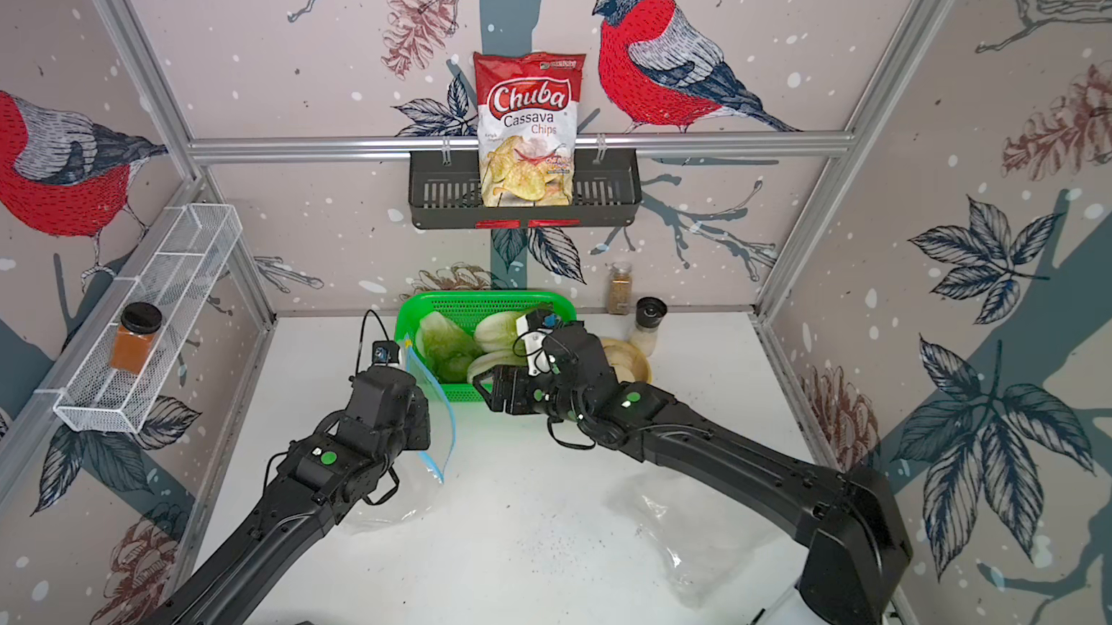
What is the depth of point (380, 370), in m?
0.603
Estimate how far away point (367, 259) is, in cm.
118.0
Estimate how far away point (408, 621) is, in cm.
81.8
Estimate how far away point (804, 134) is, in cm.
96.0
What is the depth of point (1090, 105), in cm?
59.4
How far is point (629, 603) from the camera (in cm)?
82.0
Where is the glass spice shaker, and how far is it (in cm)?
(620, 277), 120.4 cm
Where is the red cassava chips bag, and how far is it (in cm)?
(527, 101), 86.4 cm
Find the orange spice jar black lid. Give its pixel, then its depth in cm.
(140, 321), 67.3 cm
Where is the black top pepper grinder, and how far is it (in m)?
(650, 311), 1.077 m
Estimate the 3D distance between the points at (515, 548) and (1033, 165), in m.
0.881
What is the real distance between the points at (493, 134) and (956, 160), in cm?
69.2
